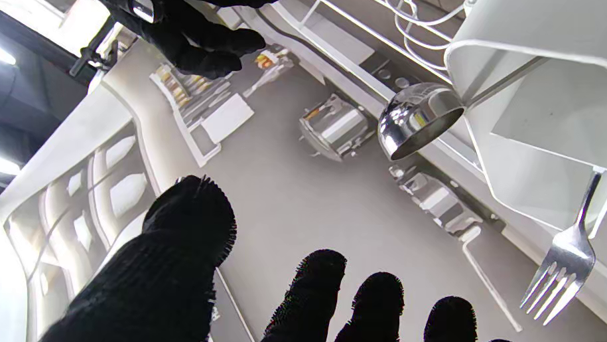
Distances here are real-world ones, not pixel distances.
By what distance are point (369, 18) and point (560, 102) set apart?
46.6 cm

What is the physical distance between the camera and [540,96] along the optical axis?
0.153 meters

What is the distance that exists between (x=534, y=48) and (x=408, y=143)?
4.8cm

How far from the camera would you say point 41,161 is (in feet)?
3.267

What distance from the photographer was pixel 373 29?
586 mm

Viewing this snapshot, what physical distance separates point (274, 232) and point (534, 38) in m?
0.479

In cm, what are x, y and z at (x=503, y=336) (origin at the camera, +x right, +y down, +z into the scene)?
(20.9, 17.3, 35.2)

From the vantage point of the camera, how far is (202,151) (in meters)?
0.718

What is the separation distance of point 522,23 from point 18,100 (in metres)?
4.448

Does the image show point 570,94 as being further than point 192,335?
Yes

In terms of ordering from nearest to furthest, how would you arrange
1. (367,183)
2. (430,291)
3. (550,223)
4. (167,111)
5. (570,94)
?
(570,94), (550,223), (430,291), (367,183), (167,111)

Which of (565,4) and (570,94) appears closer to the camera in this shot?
(565,4)

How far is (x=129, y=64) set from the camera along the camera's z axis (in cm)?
98.6

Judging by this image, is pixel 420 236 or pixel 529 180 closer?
pixel 529 180

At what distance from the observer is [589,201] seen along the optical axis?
16.2 centimetres

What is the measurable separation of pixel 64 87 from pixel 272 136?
3836 mm

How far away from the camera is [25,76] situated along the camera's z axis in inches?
138.72

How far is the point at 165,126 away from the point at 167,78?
0.610 ft

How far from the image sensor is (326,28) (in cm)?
77.9

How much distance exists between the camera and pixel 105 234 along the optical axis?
28.33 inches

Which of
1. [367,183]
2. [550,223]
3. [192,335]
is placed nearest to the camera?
[192,335]

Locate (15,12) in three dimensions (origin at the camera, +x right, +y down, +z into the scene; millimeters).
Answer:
(-2059, -1129, 2840)

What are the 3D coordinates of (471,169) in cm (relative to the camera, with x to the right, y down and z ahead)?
(22.4, -0.2, 46.9)
